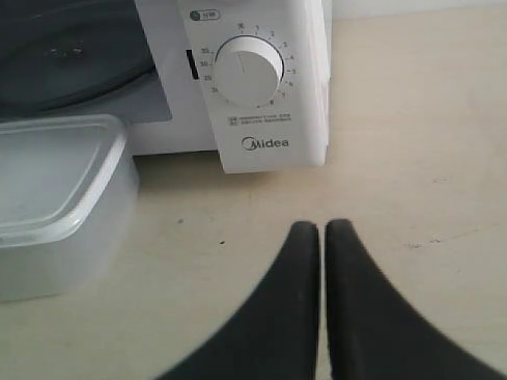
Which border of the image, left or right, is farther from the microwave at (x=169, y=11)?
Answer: right
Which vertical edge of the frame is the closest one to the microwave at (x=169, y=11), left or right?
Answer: left
